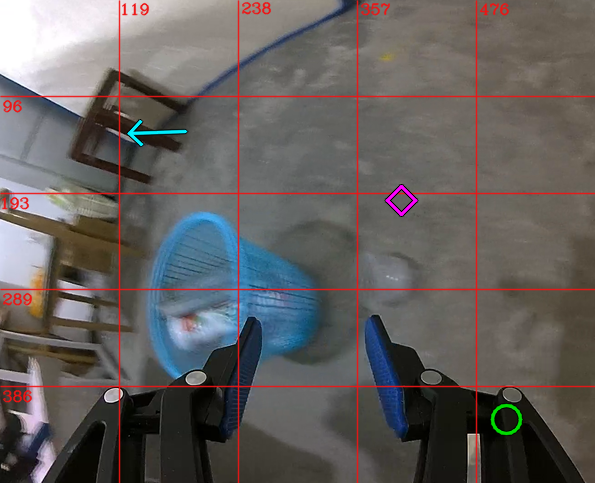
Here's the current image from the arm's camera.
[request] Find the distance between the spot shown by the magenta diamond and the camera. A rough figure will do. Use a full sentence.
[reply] The z-distance from the camera to the spot shown by the magenta diamond is 19 inches.
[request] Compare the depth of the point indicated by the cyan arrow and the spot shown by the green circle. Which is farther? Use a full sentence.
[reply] Seen from the camera, of the point indicated by the cyan arrow and the spot shown by the green circle the further one is the point indicated by the cyan arrow.
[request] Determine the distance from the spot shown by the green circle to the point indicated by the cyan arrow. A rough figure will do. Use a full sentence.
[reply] The spot shown by the green circle and the point indicated by the cyan arrow sit about 46 inches from each other.
